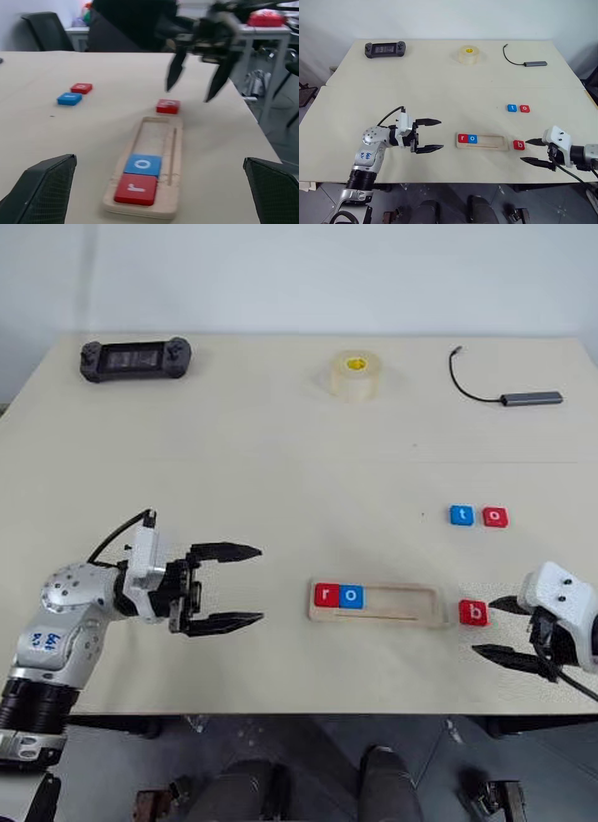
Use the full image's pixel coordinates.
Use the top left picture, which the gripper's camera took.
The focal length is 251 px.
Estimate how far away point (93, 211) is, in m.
0.22
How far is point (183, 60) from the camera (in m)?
0.35
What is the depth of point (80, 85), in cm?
45.9
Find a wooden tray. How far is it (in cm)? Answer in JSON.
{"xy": [152, 136], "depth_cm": 30.3}
